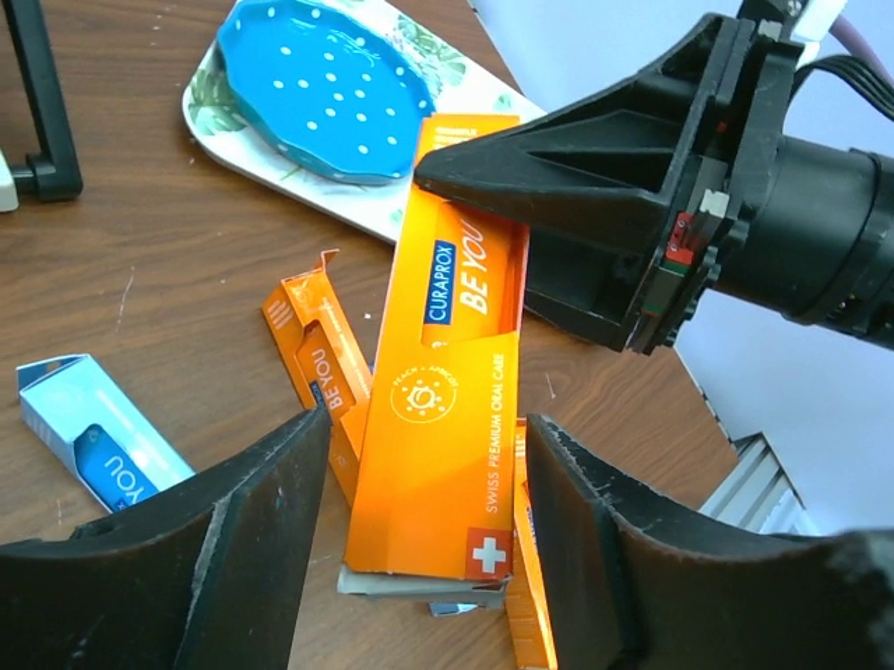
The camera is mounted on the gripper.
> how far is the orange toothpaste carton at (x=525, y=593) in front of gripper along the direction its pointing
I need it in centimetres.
3.2 cm.
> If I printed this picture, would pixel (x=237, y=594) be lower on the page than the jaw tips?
Yes.
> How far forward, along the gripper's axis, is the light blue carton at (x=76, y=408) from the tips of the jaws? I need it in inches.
2.5 in.
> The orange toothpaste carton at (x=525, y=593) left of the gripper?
No.
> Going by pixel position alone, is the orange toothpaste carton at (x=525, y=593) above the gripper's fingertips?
No.
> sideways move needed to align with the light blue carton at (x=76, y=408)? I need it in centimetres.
16.8 cm left.
